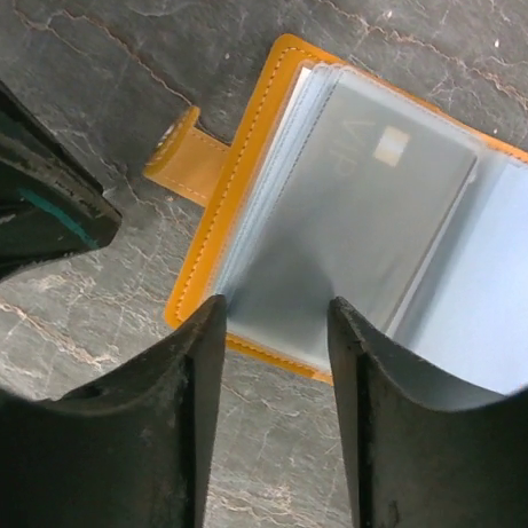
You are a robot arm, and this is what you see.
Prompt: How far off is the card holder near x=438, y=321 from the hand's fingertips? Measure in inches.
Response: 2.3

